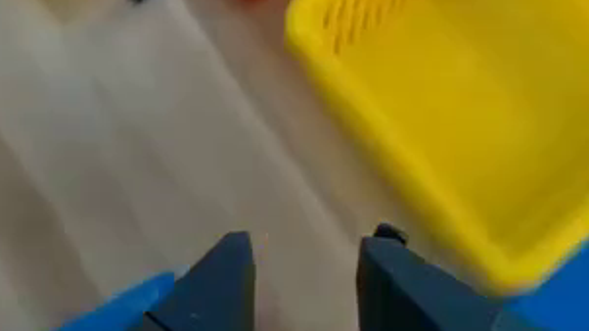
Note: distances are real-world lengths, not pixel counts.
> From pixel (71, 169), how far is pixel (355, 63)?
21.7 centimeters
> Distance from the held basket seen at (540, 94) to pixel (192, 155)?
not in this picture
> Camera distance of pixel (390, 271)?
9.0 centimeters
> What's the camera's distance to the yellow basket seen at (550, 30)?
27.1 centimeters
